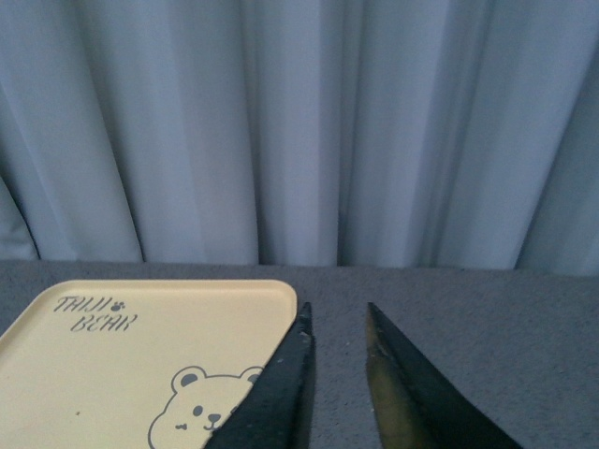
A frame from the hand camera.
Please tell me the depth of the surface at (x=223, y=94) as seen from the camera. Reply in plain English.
Measured from the camera, the surface at (x=223, y=94) is 392 mm away.
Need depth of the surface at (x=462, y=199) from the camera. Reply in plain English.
The distance between the lens and the surface at (x=462, y=199) is 499 mm.
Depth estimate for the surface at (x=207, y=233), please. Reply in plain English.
The surface at (x=207, y=233) lies at roughly 483 mm from the camera.
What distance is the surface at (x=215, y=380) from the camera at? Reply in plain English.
The camera is separated from the surface at (x=215, y=380) by 349 mm.
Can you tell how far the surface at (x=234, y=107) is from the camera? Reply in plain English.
The z-distance from the camera to the surface at (x=234, y=107) is 405 mm.
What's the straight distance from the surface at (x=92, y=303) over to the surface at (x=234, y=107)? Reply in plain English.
The segment joining the surface at (x=92, y=303) and the surface at (x=234, y=107) has a length of 287 mm.
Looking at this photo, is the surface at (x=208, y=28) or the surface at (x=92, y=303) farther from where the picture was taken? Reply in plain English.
Looking at the surface at (x=208, y=28) and the surface at (x=92, y=303), the one further back is the surface at (x=92, y=303).
